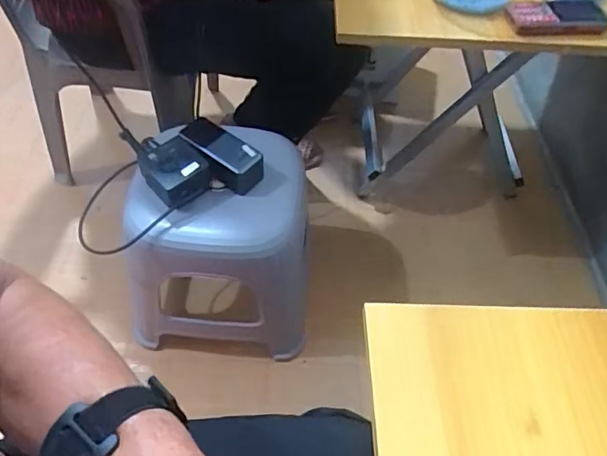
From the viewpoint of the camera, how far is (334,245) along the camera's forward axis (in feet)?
3.655

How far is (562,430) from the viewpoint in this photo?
0.343m

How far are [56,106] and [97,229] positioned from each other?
0.286 m

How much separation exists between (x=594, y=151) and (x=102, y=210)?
1.011 meters

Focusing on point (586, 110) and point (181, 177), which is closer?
point (181, 177)

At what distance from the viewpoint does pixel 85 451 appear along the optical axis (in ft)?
0.720

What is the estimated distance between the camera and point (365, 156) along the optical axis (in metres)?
1.252

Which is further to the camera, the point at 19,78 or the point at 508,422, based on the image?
the point at 19,78

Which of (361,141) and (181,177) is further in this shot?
(361,141)

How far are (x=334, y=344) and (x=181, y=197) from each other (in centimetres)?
40.4

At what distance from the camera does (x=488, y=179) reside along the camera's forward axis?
47.34 inches

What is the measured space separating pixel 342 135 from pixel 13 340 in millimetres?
1120

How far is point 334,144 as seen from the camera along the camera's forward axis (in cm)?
127.1

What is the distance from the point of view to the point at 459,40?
2.154 feet

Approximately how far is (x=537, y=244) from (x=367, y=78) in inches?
24.33

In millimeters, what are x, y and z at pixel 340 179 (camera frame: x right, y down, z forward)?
(87, -114, 1181)

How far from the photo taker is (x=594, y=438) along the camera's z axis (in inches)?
13.39

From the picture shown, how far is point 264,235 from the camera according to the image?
693mm

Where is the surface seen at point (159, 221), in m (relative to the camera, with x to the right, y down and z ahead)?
(-0.201, -0.009, 0.683)

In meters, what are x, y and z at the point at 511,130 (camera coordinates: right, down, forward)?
(0.561, -0.263, 1.362)

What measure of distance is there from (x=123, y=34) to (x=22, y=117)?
859 mm

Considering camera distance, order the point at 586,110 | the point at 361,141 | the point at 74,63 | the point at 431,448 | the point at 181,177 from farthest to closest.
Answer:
the point at 361,141
the point at 586,110
the point at 74,63
the point at 181,177
the point at 431,448

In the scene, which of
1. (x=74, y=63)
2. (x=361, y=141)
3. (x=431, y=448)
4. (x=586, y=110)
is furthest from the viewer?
(x=361, y=141)
